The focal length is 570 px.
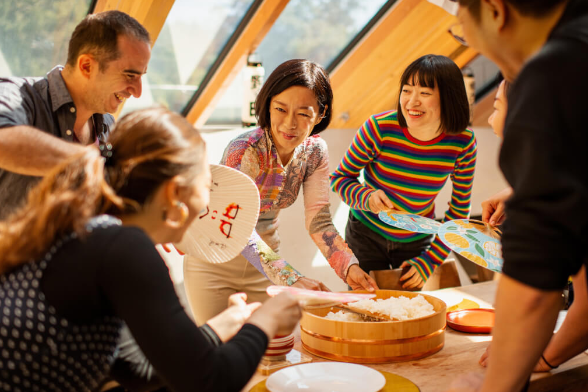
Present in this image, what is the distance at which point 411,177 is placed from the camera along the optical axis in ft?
8.44

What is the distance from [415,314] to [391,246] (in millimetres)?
980

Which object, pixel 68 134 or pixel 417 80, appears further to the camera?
pixel 417 80

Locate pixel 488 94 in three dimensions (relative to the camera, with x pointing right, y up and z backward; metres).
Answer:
(1.56, 0.82, -4.59)

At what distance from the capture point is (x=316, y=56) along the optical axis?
3927mm

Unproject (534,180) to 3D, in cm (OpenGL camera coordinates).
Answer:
(35, 2, -84)

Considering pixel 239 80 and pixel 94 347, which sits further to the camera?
pixel 239 80

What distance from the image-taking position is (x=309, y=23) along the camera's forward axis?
378 cm

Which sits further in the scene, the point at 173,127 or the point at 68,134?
the point at 68,134

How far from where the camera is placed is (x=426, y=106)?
2404 mm

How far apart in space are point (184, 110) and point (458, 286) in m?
2.24

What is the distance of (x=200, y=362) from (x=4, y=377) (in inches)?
12.7

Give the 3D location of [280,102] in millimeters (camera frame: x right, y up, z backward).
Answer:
(-49, 338, -2076)

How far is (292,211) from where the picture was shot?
13.1ft

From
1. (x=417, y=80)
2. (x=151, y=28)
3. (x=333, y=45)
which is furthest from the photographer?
(x=333, y=45)

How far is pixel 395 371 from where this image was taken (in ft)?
4.81

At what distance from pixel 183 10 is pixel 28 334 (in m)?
2.80

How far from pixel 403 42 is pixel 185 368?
3.17 m

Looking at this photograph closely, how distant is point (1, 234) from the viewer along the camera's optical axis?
1005 millimetres

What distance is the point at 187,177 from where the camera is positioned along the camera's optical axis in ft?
3.53

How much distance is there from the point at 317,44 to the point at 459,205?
176cm

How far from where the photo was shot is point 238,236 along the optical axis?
5.28 ft

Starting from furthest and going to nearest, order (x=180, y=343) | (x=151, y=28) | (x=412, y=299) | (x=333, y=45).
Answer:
1. (x=333, y=45)
2. (x=151, y=28)
3. (x=412, y=299)
4. (x=180, y=343)
